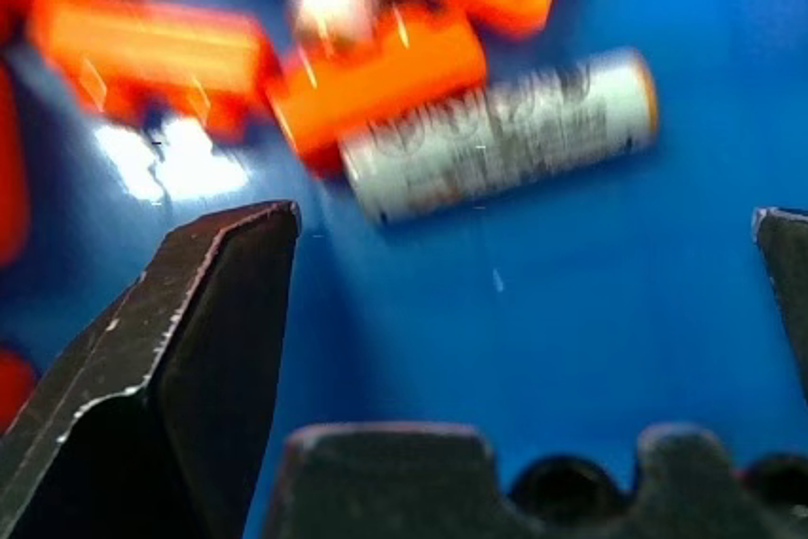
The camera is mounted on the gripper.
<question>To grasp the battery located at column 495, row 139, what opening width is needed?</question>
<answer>About 0.015 meters.</answer>
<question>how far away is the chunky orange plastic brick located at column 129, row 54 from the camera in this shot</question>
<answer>About 0.104 meters.</answer>
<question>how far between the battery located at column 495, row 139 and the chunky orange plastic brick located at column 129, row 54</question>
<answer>About 0.052 meters.</answer>
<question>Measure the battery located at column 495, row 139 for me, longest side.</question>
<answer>About 0.045 meters.</answer>
